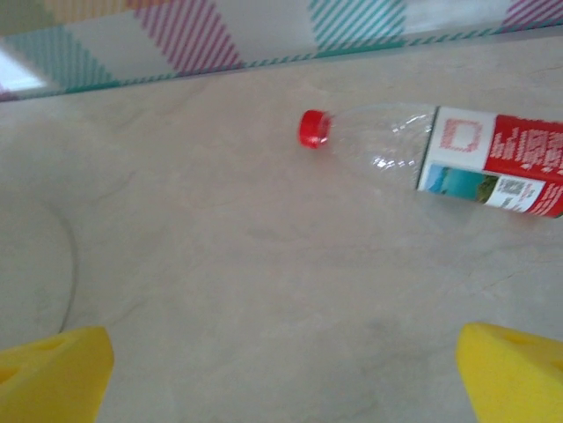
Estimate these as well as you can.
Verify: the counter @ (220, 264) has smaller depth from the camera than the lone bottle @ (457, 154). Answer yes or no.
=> No
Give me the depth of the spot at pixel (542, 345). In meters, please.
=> Seen from the camera, the spot at pixel (542, 345) lies at a depth of 0.075 m.
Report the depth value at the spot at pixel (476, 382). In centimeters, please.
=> Measured from the camera, the spot at pixel (476, 382) is 8.5 cm away.
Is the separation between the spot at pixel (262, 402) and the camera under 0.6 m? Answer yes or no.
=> Yes
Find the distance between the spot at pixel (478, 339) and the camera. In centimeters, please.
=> In this image, the depth of the spot at pixel (478, 339) is roughly 8.4 cm.
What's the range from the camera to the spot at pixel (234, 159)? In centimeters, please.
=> In this image, the depth of the spot at pixel (234, 159) is roughly 34.4 cm.
